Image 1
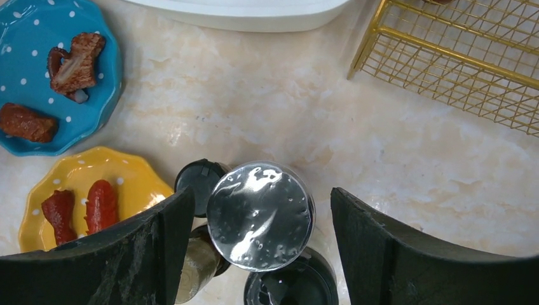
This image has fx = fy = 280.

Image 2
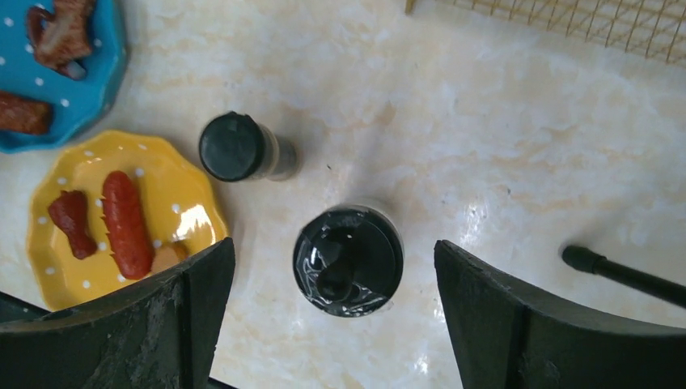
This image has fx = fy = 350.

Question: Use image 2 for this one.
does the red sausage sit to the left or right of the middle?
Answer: left

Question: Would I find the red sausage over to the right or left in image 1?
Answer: left

